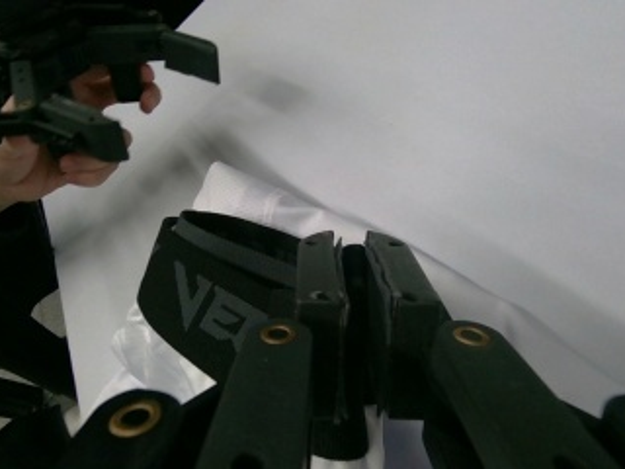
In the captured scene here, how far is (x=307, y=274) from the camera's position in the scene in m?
0.086

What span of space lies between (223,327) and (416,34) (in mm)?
227

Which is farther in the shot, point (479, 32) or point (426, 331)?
point (479, 32)

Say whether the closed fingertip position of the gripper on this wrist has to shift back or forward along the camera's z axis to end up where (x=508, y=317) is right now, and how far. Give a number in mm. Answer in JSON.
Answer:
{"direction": "forward", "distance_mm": 45}

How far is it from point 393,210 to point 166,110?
11.51 inches

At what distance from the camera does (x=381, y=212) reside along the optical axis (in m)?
0.212

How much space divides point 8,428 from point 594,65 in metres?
0.526

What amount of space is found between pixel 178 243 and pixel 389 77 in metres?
0.173

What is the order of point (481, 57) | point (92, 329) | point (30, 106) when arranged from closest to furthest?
1. point (30, 106)
2. point (481, 57)
3. point (92, 329)

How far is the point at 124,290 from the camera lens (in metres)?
0.296

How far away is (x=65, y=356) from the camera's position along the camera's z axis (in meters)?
0.522

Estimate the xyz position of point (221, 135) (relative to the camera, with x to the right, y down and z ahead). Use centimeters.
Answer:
(-7.1, -7.7, 33.2)

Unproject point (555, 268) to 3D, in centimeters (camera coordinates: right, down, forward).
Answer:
(9.0, 1.3, 15.7)

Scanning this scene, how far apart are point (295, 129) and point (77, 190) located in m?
0.272

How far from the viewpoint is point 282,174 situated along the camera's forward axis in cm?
26.7

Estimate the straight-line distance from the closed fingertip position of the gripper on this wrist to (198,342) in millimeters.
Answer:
57

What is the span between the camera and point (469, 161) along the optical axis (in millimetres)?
200

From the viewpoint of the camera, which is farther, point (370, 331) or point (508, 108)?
point (508, 108)

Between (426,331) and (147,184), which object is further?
(147,184)

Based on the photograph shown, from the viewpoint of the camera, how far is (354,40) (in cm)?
30.1

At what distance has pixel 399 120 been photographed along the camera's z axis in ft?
0.778

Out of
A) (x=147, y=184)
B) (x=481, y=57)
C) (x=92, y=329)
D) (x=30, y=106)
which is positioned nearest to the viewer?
(x=30, y=106)

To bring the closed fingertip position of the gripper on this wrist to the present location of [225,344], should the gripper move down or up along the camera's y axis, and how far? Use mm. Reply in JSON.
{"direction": "down", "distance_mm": 26}

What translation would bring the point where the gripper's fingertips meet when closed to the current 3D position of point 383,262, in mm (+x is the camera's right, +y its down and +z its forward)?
(8, -1, -23)

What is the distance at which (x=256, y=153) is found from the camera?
294mm

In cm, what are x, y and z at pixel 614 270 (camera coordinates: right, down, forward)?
(10.4, 1.2, 14.7)

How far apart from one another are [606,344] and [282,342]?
123 millimetres
